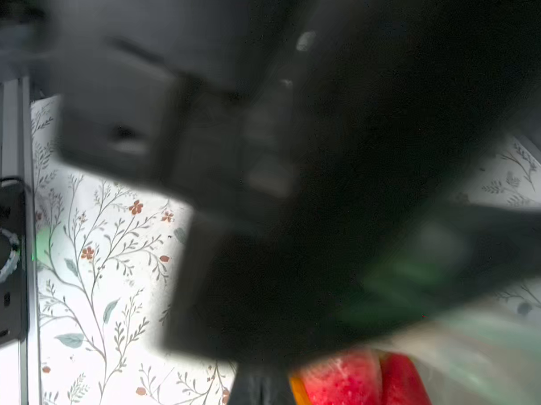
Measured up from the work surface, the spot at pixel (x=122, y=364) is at 0.0 inches.
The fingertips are 10.3 inches off the work surface.
